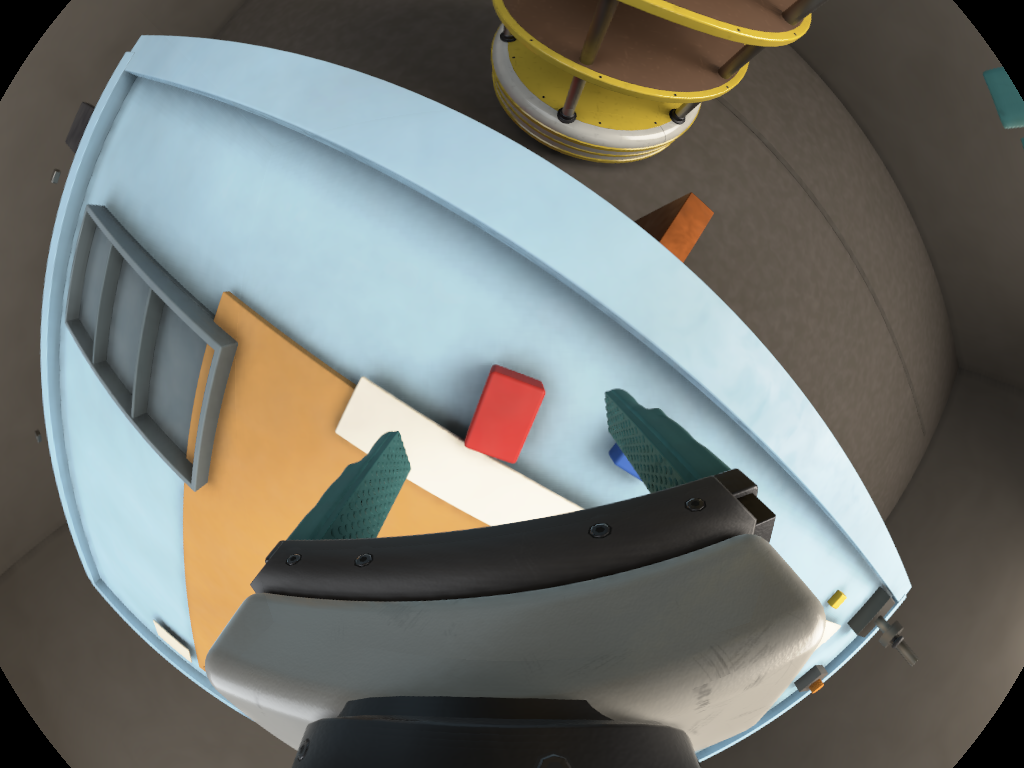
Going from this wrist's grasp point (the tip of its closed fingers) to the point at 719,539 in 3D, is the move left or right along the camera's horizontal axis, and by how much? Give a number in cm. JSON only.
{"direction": "right", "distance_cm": 4.2}

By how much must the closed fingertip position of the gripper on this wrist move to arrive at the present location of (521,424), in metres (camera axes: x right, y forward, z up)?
(0.011, 0.058, -0.002)

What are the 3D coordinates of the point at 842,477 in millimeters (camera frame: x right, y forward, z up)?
(373, 264, -106)

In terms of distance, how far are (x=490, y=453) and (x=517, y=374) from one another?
5.9cm

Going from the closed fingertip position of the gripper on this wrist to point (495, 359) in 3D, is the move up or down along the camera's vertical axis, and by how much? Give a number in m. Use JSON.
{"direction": "up", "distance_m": 0.044}

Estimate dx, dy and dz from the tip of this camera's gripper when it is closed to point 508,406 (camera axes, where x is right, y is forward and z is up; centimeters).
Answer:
(0.2, 5.4, 1.0)

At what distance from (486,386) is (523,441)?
0.155 feet

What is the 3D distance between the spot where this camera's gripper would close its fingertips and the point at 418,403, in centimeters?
10.7

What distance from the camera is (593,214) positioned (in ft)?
0.668

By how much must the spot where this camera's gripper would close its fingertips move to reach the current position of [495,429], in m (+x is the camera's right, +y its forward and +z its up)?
(-0.007, 0.059, -0.006)

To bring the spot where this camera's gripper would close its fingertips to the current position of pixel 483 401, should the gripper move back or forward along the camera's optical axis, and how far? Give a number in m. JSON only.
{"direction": "forward", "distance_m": 0.053}

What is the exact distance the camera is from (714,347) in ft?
0.742

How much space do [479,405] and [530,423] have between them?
0.037m

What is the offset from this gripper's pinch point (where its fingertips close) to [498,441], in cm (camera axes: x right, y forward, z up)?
(-0.5, 6.1, -1.5)

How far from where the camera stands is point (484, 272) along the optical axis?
242mm

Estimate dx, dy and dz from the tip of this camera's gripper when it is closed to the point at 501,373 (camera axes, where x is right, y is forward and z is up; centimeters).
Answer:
(-0.3, 5.1, 3.3)

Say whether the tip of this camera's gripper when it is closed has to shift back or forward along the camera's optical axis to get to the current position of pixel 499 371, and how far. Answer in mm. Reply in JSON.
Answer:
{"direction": "forward", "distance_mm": 54}

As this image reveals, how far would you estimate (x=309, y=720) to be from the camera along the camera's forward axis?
0.029 m

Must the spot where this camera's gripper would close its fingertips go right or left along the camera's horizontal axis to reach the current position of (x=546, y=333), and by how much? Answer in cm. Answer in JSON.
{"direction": "right", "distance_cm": 2.9}

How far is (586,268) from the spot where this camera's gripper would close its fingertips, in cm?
11.5
